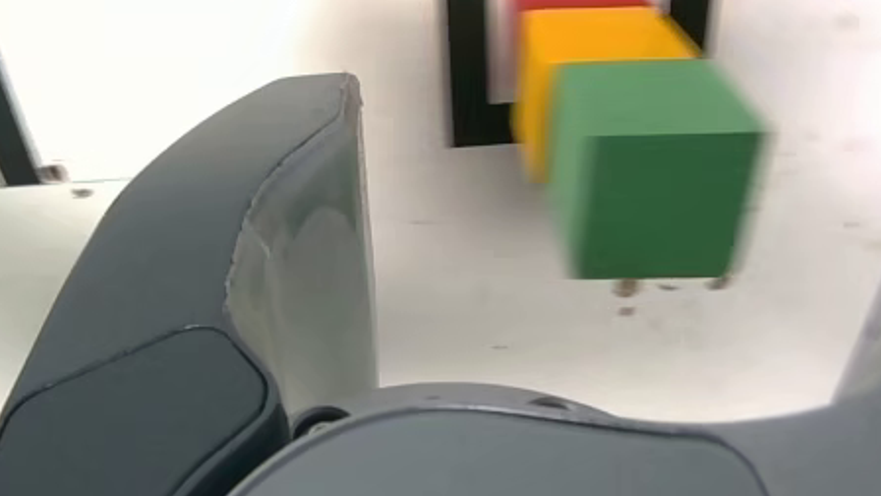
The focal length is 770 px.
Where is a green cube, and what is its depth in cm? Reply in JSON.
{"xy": [655, 140], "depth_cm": 16.6}
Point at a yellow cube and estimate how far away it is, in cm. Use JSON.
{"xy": [573, 34], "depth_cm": 21.7}
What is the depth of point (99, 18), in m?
0.285
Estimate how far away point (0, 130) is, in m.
0.311
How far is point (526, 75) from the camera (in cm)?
24.3
